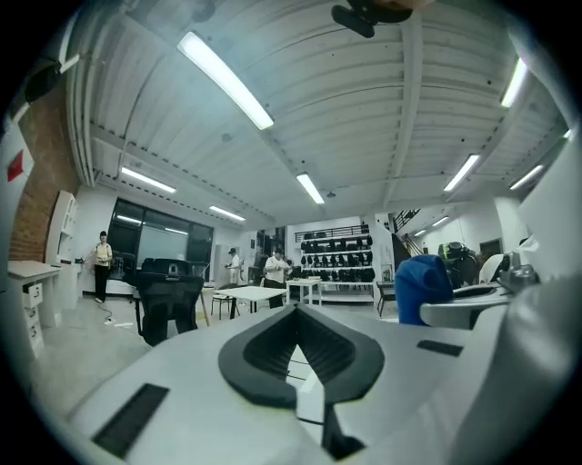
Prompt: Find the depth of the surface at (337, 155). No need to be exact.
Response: 2.1m

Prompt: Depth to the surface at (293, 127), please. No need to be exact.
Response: 1.6m

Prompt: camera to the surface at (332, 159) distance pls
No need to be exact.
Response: 2.2m

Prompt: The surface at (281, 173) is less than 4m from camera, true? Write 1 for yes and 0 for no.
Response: 1

